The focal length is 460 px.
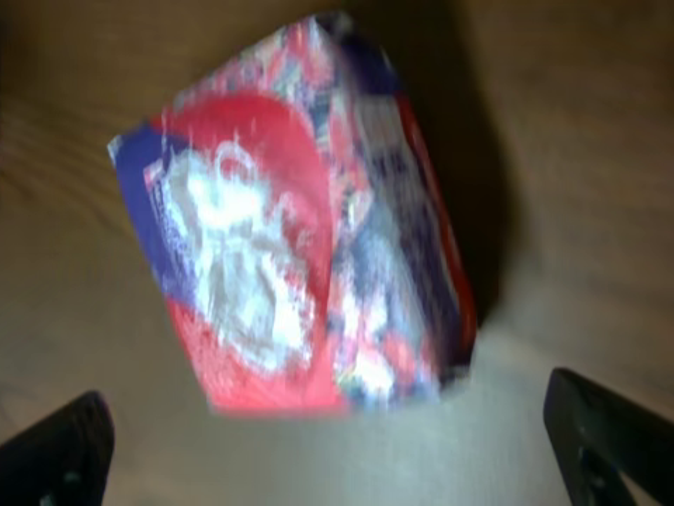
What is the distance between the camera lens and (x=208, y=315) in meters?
0.180

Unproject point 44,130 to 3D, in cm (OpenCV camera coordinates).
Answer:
(-19.4, -8.2, 29.0)

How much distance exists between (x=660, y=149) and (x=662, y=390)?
0.085 meters

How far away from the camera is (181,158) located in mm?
166

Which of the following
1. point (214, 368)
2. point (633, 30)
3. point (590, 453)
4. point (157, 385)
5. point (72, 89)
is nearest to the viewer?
point (590, 453)

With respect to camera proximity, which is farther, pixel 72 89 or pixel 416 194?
pixel 72 89

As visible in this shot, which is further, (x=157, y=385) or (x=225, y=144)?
(x=157, y=385)

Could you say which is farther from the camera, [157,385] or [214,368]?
[157,385]

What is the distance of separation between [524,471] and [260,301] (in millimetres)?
137

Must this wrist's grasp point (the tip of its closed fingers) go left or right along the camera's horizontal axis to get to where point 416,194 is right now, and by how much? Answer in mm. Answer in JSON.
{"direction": "right", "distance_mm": 31}

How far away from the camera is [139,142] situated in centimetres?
17.7

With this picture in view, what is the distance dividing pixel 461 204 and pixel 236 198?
0.287 ft

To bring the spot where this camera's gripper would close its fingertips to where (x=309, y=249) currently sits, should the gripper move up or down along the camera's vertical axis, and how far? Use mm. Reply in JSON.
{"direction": "up", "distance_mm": 36}

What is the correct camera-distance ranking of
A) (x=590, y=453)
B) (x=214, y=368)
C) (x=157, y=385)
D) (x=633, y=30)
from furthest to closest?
(x=157, y=385)
(x=214, y=368)
(x=633, y=30)
(x=590, y=453)

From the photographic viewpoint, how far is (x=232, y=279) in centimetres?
16.9

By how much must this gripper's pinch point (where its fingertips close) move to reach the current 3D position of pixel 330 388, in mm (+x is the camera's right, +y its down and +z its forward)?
(2, 15, 71)

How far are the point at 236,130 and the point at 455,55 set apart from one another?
0.280ft

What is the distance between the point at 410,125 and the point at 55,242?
28.0cm

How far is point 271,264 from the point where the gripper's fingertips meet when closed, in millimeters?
74

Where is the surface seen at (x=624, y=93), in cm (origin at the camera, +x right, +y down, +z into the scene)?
(9.3, -5.2, 15.1)

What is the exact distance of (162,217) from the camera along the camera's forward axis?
0.580 ft

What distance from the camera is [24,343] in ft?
1.231

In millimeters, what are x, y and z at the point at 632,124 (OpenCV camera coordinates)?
(96, -42, 152)

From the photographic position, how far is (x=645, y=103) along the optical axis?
0.488 ft

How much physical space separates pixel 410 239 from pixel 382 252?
0.010 m

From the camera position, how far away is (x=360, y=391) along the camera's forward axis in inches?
6.34

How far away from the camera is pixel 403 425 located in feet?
0.726
